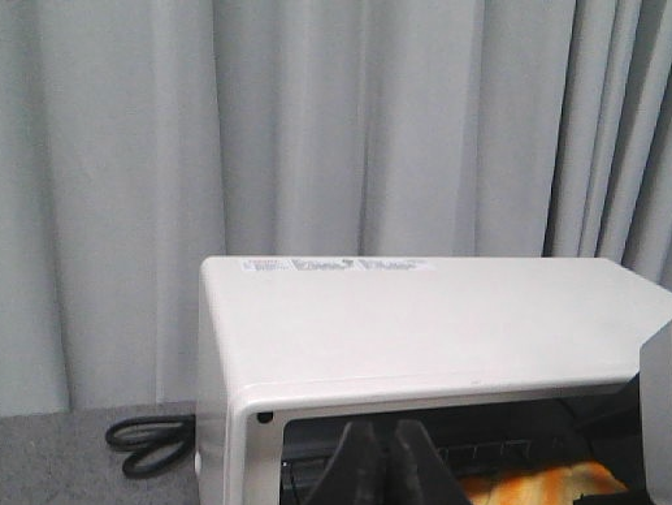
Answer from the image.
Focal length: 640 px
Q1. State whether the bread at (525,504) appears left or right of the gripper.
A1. I'm going with right.

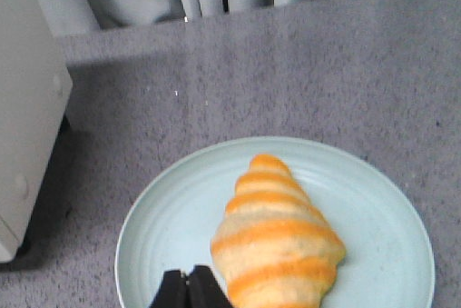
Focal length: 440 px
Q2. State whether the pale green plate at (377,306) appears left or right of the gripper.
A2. I'm going with right.

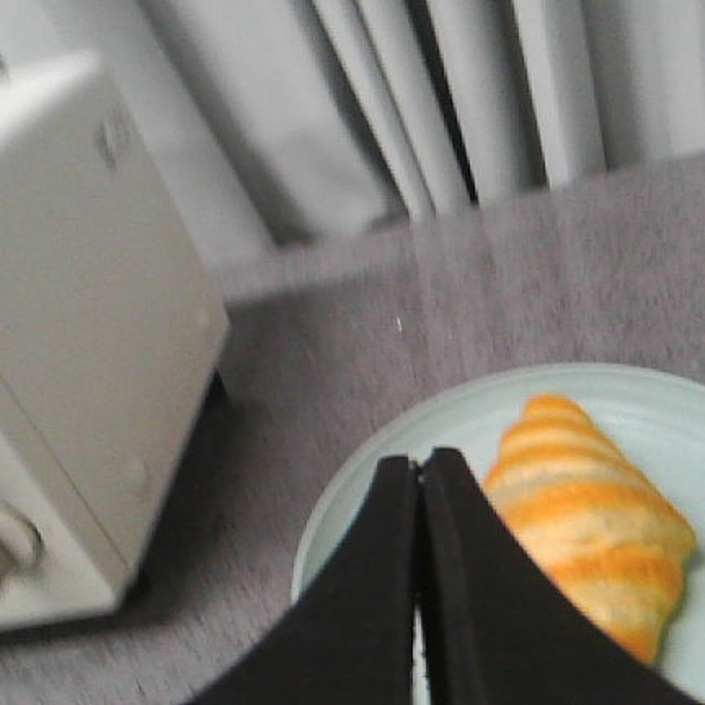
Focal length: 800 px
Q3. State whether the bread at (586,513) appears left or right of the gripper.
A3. I'm going with right.

